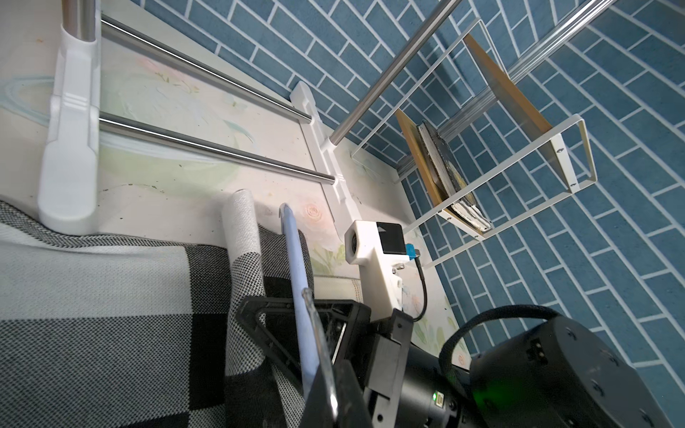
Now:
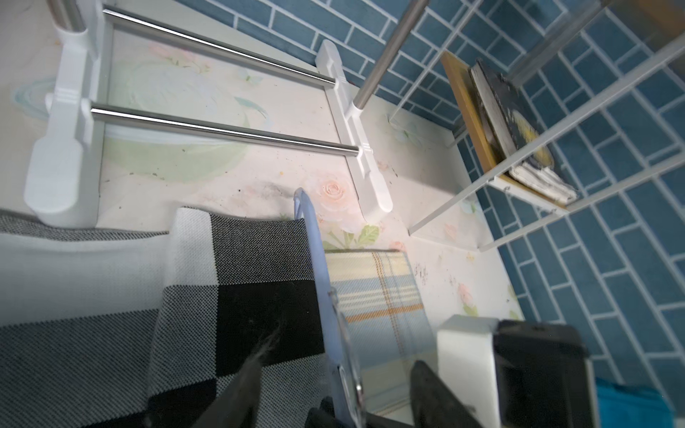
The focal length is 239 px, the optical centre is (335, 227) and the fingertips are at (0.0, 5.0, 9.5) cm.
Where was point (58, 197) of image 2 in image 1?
[76, 205]
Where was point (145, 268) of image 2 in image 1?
[153, 273]
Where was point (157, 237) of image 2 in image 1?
[170, 248]
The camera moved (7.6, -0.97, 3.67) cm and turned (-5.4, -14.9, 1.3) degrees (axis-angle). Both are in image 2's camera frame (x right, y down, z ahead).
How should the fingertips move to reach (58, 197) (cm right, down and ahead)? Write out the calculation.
Match in image 1: (76, 205)
Lens distortion: small
Without the rotation = (76, 205) rotated by (5.4, 14.9, -1.3) degrees = (181, 193)
Shift in x = 181 - 58 = 123 px
Pixels from centre = 181 - 335 = -154 px
Depth = (focal length · move right - pixels from centre · move ahead) / shift = (239 · 7.6 - (-154) · 3.67) / 123 = (1816.4 - (-565.18)) / 123 = 2381.58 / 123 = 19.4 cm
Right of the camera = (x - centre x) · depth / focal length = (58 - 335) · 19.4 / 239 = -22.5 cm
Down from the camera = (y - centre y) · depth / focal length = (197 - 227) · 19.4 / 239 = -2.4 cm
From the fingertips = (right, down, depth) - fingertips = (-22.5, -2.4, 19.4) - (0.0, 5.0, 9.5) = (-22.5, -7.4, 9.9) cm
Between the fingers? no
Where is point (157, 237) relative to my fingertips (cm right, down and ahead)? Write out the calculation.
Match in image 1: (170, 248)
Lens distortion: small
Without the rotation = (170, 248) rotated by (5.4, 14.9, -1.3) degrees = (250, 227)
Shift in x = 250 - 157 = 93 px
Pixels from centre = 250 - 335 = -85 px
Depth = (focal length · move right - pixels from centre · move ahead) / shift = (239 · 7.6 - (-85) · 3.67) / 93 = (1816.4 - (-311.95)) / 93 = 2128.35 / 93 = 22.9 cm
Right of the camera ≈ -17.0 cm
Down from the camera ≈ 0.8 cm
From the fingertips = (right, down, depth) - fingertips = (-17.0, 0.8, 22.9) - (0.0, 5.0, 9.5) = (-17.0, -4.2, 13.4) cm
Between the fingers? no
